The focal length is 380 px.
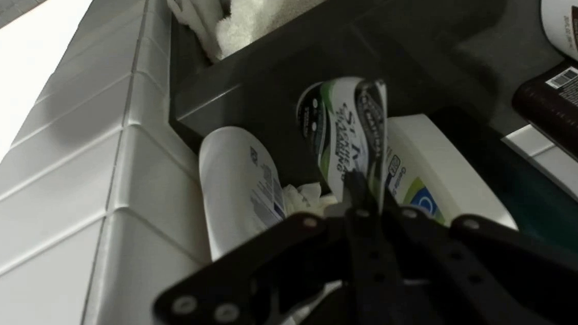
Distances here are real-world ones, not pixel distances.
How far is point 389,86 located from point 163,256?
0.223 meters

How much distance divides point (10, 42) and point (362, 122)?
1.308 m

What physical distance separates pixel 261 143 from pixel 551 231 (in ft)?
0.696

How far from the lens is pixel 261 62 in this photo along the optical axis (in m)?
0.290

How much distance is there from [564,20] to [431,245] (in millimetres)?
285

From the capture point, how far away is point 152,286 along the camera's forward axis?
0.571 feet

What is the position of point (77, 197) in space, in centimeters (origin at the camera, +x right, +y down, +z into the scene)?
(-11.7, 1.9, 21.1)

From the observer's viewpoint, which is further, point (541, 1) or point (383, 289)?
point (541, 1)

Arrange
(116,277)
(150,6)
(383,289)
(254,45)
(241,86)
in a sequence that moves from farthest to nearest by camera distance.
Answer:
(150,6) → (254,45) → (241,86) → (116,277) → (383,289)

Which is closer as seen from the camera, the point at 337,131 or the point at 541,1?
the point at 337,131

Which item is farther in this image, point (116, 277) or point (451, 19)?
point (451, 19)

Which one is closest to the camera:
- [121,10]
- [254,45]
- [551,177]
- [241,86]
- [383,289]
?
[383,289]

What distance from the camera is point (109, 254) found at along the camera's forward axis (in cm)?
16.6

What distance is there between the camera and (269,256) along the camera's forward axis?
103 mm

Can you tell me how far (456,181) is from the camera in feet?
0.853

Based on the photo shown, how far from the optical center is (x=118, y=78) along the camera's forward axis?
30.8cm

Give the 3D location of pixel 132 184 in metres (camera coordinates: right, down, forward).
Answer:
(-0.084, 0.012, 0.204)

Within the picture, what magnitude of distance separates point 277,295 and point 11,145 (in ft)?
1.058

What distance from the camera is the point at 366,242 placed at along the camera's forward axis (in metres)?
0.102

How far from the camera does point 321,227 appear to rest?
0.389ft

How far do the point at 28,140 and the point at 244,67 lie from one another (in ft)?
0.612

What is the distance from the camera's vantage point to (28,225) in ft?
0.708

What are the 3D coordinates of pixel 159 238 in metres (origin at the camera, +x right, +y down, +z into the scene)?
(-0.068, 0.040, 0.200)
